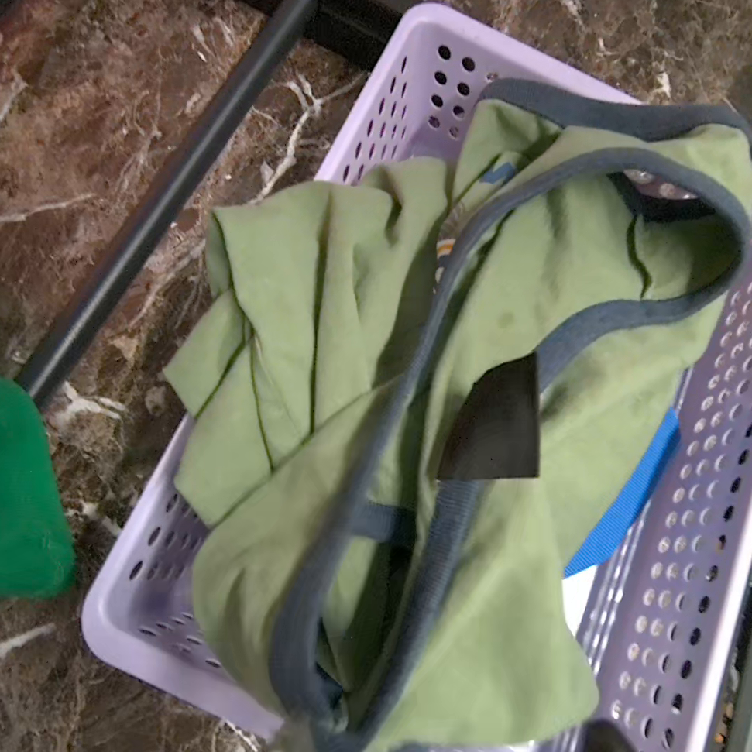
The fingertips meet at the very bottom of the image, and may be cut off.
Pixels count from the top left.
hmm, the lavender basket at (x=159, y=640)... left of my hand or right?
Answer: Left.
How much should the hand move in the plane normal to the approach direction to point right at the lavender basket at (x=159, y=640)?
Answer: Left: 11.4 cm, then down: 7.3 cm.
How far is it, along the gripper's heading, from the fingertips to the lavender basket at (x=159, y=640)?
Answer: About 9.4 cm.
